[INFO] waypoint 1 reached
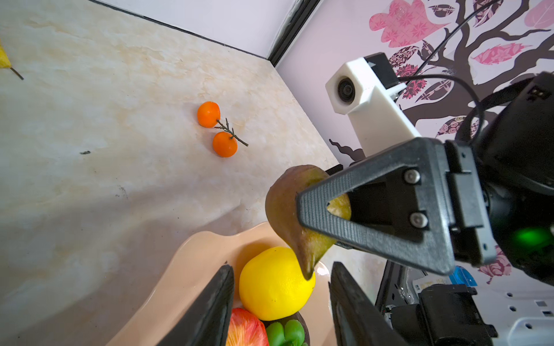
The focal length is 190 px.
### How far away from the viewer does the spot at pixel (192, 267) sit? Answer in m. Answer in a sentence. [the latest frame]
Its depth is about 0.181 meters.

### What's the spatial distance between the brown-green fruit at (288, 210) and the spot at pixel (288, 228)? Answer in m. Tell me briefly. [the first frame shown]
0.009 meters

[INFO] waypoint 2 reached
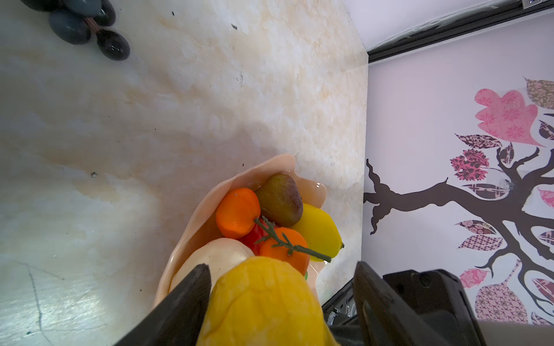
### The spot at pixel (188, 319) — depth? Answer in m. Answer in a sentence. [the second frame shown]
It's roughly 0.076 meters from the lens.

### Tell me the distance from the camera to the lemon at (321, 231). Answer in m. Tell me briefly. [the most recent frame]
0.220 meters.

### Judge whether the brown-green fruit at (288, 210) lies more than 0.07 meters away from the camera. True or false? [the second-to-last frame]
True.

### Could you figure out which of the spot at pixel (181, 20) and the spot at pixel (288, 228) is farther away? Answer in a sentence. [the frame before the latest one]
It would be the spot at pixel (181, 20).

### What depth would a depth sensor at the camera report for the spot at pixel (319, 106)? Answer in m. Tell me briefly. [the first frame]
Around 0.709 meters.

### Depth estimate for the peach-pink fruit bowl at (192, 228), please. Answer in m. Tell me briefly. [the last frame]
Close to 0.140 meters.

